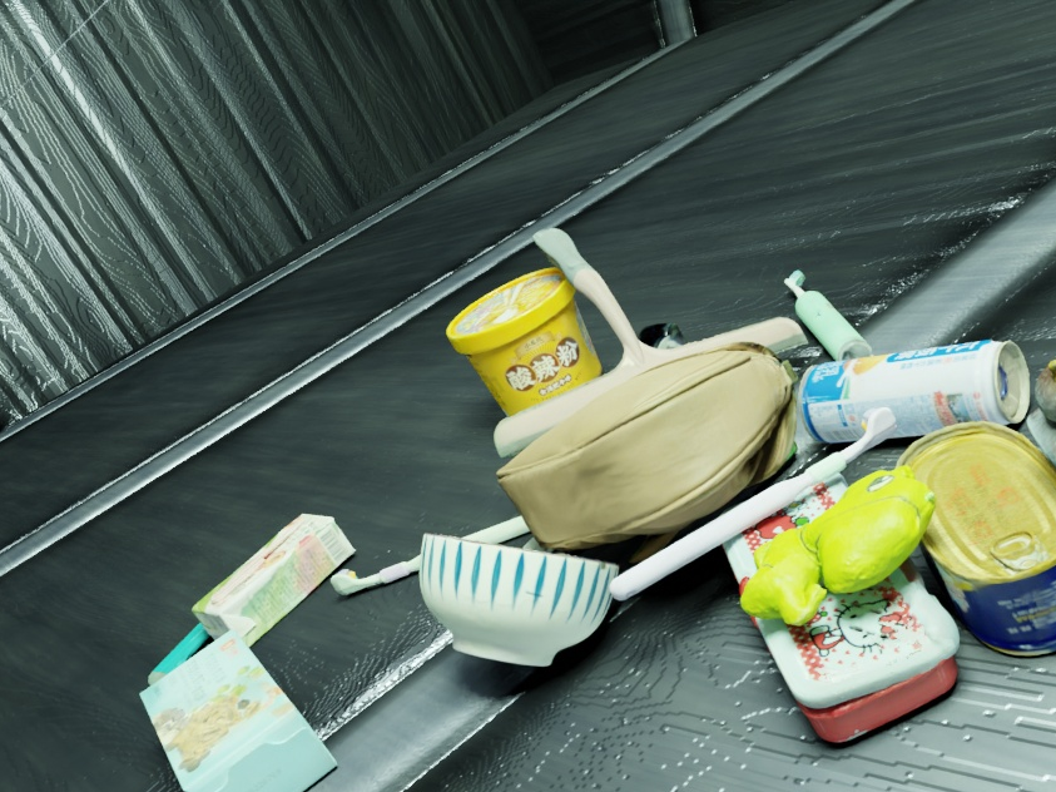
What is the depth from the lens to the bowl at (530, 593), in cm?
67.6
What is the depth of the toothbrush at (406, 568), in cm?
86.6
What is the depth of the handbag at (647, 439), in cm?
72.1
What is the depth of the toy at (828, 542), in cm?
54.9
